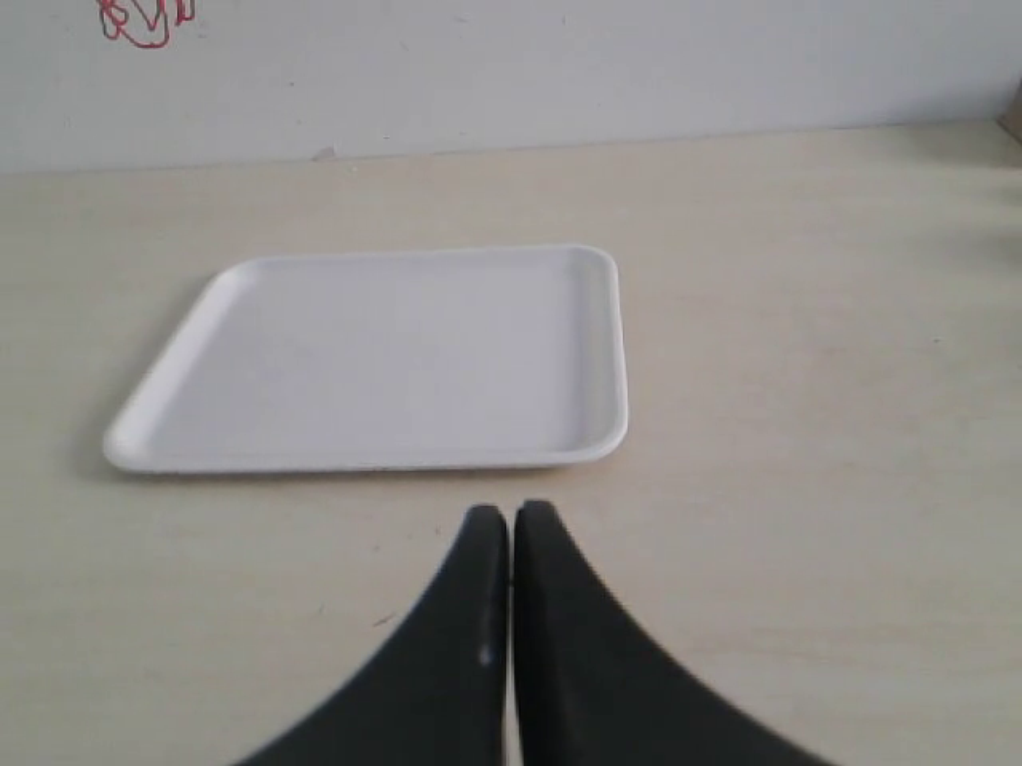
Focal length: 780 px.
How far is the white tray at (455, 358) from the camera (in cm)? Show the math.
Physical span ≈ 26.4 cm
Edges: (149, 372), (621, 352)
Span in the image = √((621 - 149)² + (372 - 352)²) = 472 px
Depth = focal length × physical span / span in the image = 780 × 26.4 / 472 = 43.6 cm
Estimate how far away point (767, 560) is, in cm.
31.5
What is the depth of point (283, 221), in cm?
59.7
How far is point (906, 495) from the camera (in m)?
0.336
